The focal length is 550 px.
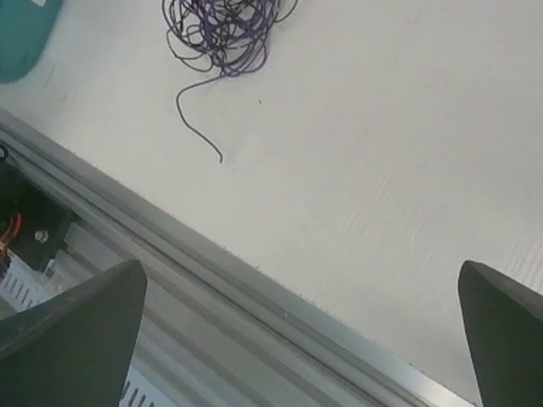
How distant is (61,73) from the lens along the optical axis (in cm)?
61.6

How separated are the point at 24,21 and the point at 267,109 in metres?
0.325

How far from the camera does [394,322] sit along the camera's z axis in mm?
385

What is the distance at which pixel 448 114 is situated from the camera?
0.396 m

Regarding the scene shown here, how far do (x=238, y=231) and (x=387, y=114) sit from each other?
6.06 inches

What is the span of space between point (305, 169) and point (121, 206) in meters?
0.197

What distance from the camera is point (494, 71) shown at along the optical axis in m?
0.386

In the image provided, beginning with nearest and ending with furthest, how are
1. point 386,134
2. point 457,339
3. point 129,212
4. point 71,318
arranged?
point 71,318 < point 457,339 < point 386,134 < point 129,212

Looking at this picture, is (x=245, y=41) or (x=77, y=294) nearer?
(x=77, y=294)

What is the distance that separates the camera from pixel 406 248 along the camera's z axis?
0.391 meters

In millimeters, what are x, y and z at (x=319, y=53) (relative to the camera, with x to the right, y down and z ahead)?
(41, -126, 460)

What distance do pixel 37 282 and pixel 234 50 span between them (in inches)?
12.14

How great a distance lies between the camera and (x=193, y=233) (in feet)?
1.597

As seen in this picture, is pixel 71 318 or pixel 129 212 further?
pixel 129 212

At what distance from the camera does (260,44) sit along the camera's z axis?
492 mm

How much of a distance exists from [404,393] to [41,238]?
15.01 inches

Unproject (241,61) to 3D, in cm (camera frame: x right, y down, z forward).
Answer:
(-2.6, -12.7, 49.7)

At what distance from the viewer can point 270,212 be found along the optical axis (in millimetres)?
452

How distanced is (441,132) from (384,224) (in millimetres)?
78

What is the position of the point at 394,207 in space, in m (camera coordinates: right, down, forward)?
(0.091, 0.002, 0.401)

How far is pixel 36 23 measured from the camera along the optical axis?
0.630 m

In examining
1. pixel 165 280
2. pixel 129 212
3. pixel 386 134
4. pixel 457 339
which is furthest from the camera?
pixel 129 212
